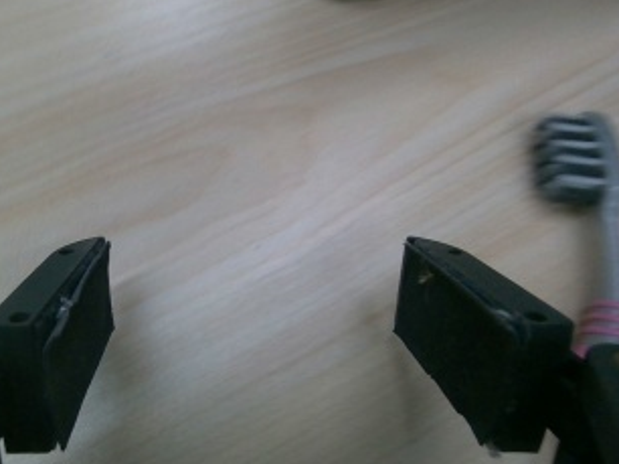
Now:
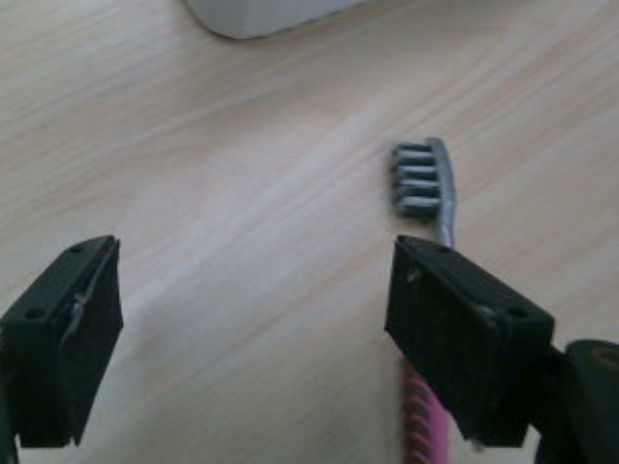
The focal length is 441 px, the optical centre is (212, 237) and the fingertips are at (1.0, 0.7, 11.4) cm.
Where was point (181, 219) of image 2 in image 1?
[281, 184]
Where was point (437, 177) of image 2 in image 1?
[602, 154]
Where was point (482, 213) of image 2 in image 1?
out of view
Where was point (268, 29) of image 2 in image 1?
out of view
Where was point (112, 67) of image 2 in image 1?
[210, 19]
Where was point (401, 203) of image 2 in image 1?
[552, 184]
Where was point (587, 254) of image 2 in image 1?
out of view
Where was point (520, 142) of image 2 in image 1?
out of view
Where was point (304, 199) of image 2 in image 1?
[427, 173]
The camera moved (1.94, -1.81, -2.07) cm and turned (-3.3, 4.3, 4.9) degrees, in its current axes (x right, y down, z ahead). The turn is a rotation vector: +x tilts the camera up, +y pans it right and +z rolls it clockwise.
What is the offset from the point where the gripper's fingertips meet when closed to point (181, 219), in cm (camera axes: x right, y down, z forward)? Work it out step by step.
Match in image 1: (281, 184)
Lens distortion: small
Corrected for the turn = (281, 184) rotated by (3.3, -4.3, -4.9) degrees = (242, 154)
Shift in y = 154 - 219 = -65 px
Pixels from centre = 154 - 237 = -83 px
Depth = (focal length * move down - pixels from centre * move ahead) / shift = (441 * (-1.81) - (-83) * (-2.07)) / (-65) = (-798.21 - 171.81) / (-65) = -970.02 / (-65) = 14.9 cm
Right of the camera = (x - centre x) * depth / focal length = (181 - 212) * 14.9 / 441 = -1.0 cm
Down from the camera = (y - centre y) * depth / focal length = (219 - 237) * 14.9 / 441 = -0.6 cm
From the fingertips = (right, down, depth) - fingertips = (-1.0, -0.6, 14.9) - (1.0, 0.7, 11.4) = (-2.0, -1.3, 3.5) cm
Would the fingertips close on that exact spot? no
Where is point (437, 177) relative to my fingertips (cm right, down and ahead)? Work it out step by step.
Match in image 1: (602, 154)
Lens distortion: small
Corrected for the turn = (602, 154) rotated by (3.3, -4.3, -4.9) degrees = (543, 103)
Shift in x = 543 - 437 = 106 px
Pixels from centre = 543 - 212 = 331 px
Depth = (focal length * move right - pixels from centre * move ahead) / shift = (441 * 1.94 - 331 * (-2.07)) / 106 = (855.54 - (-685.17)) / 106 = 1540.71 / 106 = 14.5 cm
Right of the camera = (x - centre x) * depth / focal length = (437 - 212) * 14.5 / 441 = 7.4 cm
Down from the camera = (y - centre y) * depth / focal length = (177 - 237) * 14.5 / 441 = -2.0 cm
From the fingertips = (right, down, depth) - fingertips = (7.4, -2.0, 14.5) - (1.0, 0.7, 11.4) = (6.4, -2.7, 3.1) cm
Would the fingertips close on that exact spot? no
